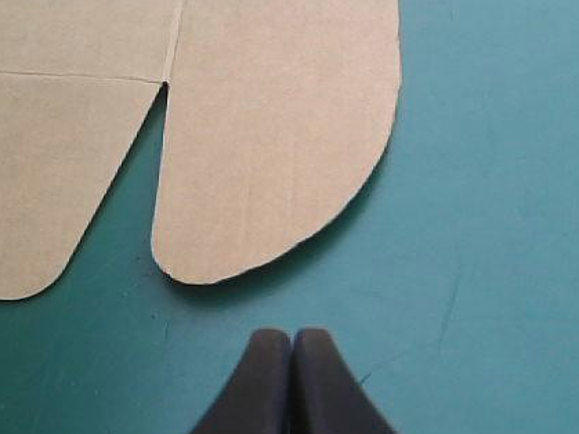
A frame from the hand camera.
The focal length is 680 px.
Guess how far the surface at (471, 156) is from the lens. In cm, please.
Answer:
~27.0 centimetres
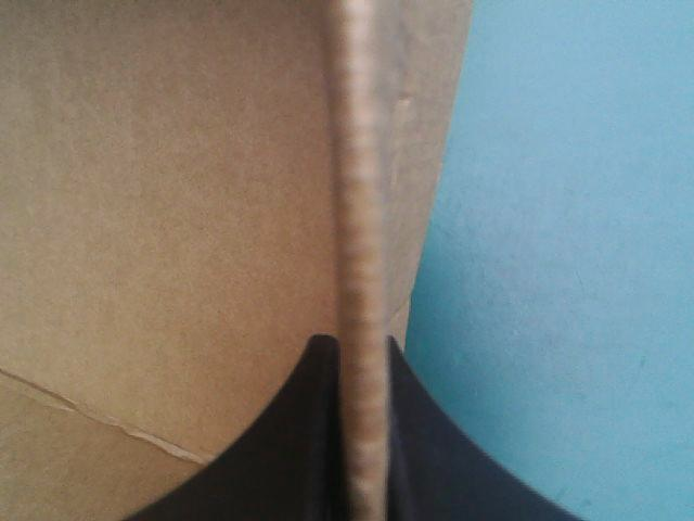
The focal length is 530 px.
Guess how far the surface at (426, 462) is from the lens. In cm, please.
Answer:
~7.3 centimetres
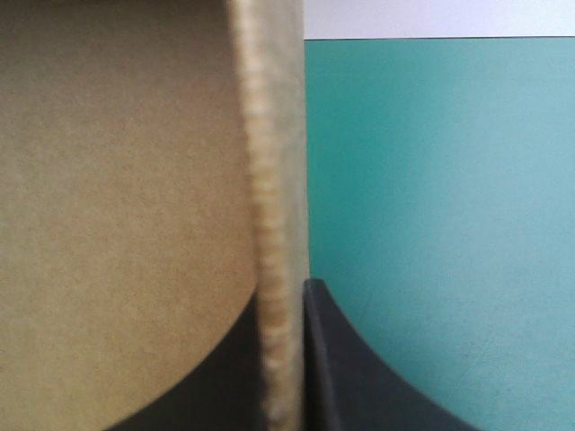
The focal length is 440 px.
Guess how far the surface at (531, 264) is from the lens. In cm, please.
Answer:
~33.5 centimetres
